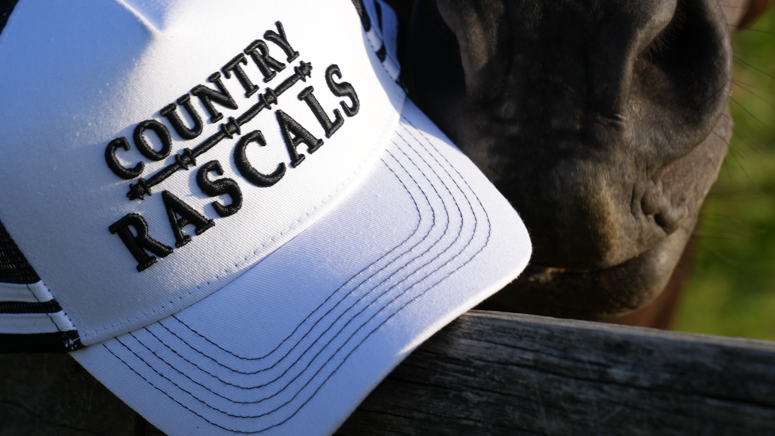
1. Where along the depth axis is pixel (243, 80), counting from the camera (mm)? Tell me briefly.
Around 436mm.
2. Camera distance of the white trucker cap (mm)? Tell me briefly.
That's 429mm.
3. How far from the camera would you say pixel (335, 404) is (mm)? Tell me briefly.
Depth: 381mm.
